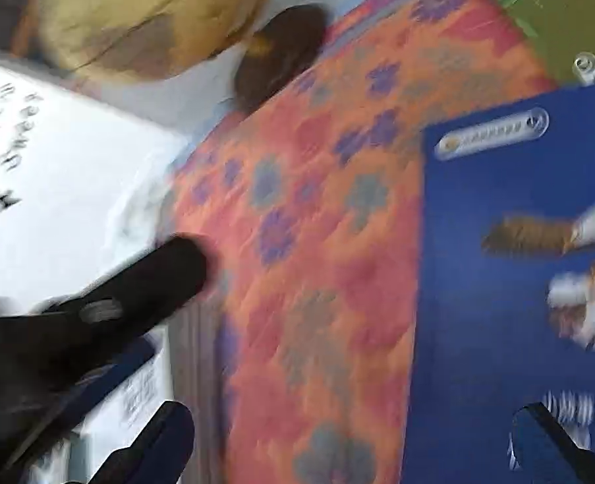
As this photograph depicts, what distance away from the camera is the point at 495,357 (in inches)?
5.54

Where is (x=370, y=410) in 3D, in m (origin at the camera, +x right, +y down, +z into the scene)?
(0.036, 0.085, 0.190)

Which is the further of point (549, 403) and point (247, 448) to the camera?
point (247, 448)

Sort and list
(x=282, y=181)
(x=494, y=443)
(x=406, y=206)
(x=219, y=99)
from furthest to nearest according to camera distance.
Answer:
(x=219, y=99), (x=282, y=181), (x=406, y=206), (x=494, y=443)

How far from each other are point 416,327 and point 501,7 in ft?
0.633

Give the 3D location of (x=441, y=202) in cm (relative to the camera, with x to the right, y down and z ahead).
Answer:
(6.7, -2.0, 18.2)

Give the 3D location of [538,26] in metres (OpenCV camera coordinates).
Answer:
(0.120, -0.119, 0.165)

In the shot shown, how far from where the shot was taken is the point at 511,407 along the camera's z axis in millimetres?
129

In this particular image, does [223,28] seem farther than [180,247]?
Yes

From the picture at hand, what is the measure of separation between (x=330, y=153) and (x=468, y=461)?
205mm

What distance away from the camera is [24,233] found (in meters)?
1.333

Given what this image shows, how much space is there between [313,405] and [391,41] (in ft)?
0.807

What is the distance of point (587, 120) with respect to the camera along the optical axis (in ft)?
0.438

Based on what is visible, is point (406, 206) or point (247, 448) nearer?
point (406, 206)

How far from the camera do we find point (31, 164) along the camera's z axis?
1.431 metres

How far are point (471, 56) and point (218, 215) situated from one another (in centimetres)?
24.6

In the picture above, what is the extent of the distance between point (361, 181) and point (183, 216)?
0.239 meters

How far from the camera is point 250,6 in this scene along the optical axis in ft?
0.967

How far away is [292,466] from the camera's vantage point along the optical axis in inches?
8.56

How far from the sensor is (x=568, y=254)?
129mm

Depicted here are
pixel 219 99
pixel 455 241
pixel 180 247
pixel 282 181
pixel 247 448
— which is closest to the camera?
pixel 180 247

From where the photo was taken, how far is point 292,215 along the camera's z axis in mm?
282

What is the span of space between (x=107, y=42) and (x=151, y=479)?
11.37 inches
